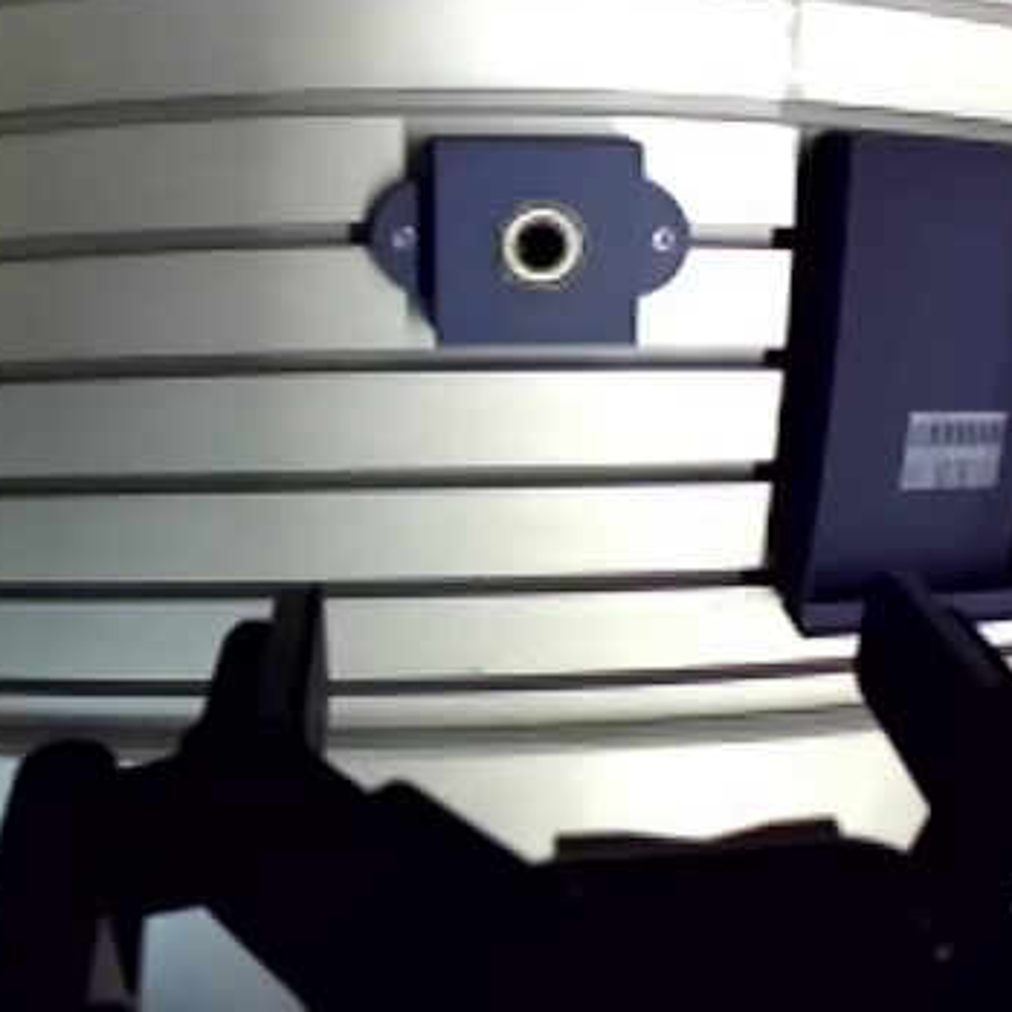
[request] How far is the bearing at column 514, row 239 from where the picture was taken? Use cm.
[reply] Its depth is about 38.7 centimeters.
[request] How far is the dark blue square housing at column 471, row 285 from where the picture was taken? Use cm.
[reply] Its depth is about 39.3 centimeters.
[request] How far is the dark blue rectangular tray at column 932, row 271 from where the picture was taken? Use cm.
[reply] Its depth is about 41.1 centimeters.
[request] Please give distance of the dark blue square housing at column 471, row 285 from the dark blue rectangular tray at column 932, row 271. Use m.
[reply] Just about 0.192 meters.
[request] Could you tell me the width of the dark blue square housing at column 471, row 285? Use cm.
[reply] About 7.6 centimeters across.
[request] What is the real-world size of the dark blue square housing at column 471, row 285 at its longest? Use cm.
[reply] 12.5 centimeters.
